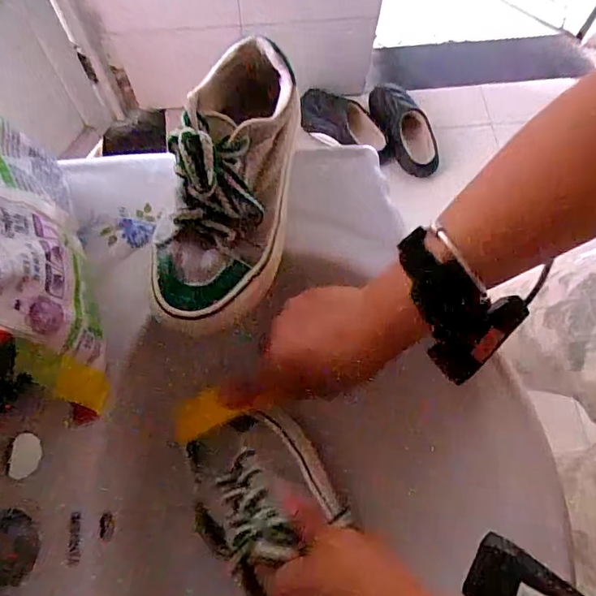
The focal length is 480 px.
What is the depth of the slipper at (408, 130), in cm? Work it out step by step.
Opposite edges: (380, 84), (431, 176)
Physical size across the line of sight ≈ 27.3 cm
Size in pixels = √((431 - 380)² + (176 - 84)²) = 105 px
Distance from the camera = focal length × physical size / size in pixels = 480 × 27.3 / 105 = 124.8 cm
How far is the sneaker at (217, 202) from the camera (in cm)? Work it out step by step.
Opposite edges: (248, 37), (206, 333)
Physical size across the line of sight ≈ 22.3 cm
Size in pixels = √((248 - 206)² + (333 - 37)²) = 299 px
Distance from the camera = focal length × physical size / size in pixels = 480 × 22.3 / 299 = 35.8 cm
